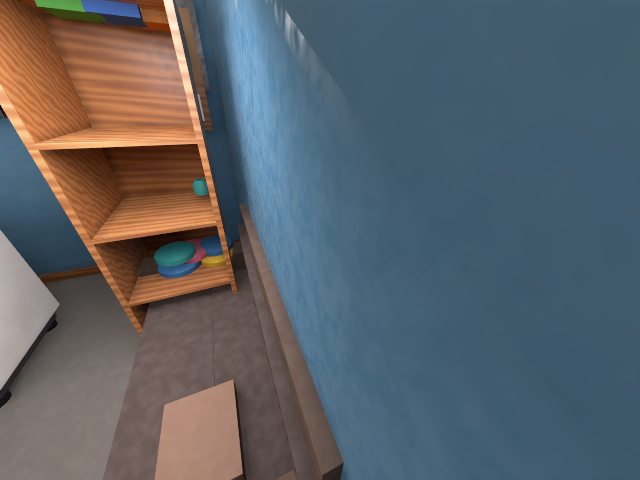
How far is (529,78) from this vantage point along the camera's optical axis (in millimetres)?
97

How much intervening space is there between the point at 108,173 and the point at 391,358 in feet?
5.967

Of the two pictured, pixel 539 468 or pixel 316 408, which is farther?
pixel 316 408

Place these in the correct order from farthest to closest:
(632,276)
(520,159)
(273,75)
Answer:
(273,75)
(520,159)
(632,276)

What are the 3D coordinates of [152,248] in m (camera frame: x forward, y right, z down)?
(1.738, -1.255, 0.064)

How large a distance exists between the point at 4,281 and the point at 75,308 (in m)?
0.595

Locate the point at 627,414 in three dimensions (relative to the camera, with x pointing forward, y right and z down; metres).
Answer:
(0.089, 0.117, 0.067)

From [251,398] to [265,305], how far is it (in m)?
0.398

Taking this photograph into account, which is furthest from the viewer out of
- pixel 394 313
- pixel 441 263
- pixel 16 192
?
pixel 16 192

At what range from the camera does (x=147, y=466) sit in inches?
32.23

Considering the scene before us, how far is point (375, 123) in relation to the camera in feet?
0.632

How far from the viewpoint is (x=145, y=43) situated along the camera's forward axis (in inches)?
47.92

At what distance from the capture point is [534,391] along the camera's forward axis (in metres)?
0.117

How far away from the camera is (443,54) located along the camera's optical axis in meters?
0.129

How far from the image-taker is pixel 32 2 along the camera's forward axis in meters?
0.930

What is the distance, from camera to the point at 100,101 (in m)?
1.258

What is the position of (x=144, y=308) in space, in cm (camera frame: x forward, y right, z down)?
(149.2, -112.8, 44.0)

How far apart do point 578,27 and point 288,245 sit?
55.1 cm

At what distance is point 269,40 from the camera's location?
42.2cm

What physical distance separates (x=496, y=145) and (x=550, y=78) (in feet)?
0.093

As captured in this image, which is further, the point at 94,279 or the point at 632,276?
the point at 94,279

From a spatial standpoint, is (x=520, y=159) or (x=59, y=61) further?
(x=59, y=61)

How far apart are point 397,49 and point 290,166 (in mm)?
310
